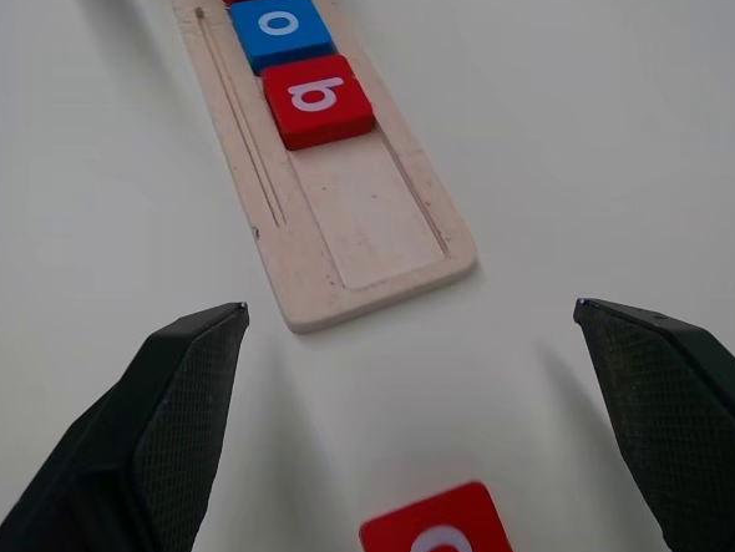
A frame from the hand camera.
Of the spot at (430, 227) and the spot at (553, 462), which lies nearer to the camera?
spot at (553, 462)
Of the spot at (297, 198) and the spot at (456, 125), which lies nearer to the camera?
spot at (297, 198)
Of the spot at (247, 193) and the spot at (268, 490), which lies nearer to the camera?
spot at (268, 490)
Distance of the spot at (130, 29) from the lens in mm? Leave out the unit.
185
